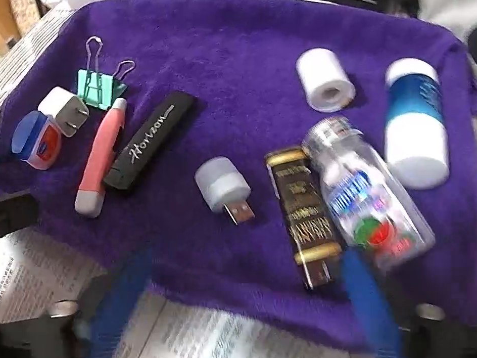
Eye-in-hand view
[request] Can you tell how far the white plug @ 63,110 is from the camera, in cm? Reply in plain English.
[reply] Looking through the camera, the white plug @ 63,110 is about 19.0cm away.
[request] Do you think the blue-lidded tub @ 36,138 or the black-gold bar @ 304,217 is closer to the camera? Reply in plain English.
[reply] Between the blue-lidded tub @ 36,138 and the black-gold bar @ 304,217, the one closer to the camera is the black-gold bar.
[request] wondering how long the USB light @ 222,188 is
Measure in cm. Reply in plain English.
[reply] Along its longest axis, the USB light @ 222,188 measures 3.5cm.
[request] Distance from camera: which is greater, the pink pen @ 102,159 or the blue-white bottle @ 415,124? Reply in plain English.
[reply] Between the pink pen @ 102,159 and the blue-white bottle @ 415,124, the one lying at greater depth is the pink pen.
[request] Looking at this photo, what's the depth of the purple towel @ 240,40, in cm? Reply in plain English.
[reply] From where the picture was taken, the purple towel @ 240,40 is about 23.4cm away.
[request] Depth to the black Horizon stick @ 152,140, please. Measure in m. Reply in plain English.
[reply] The black Horizon stick @ 152,140 has a depth from the camera of 0.182m.
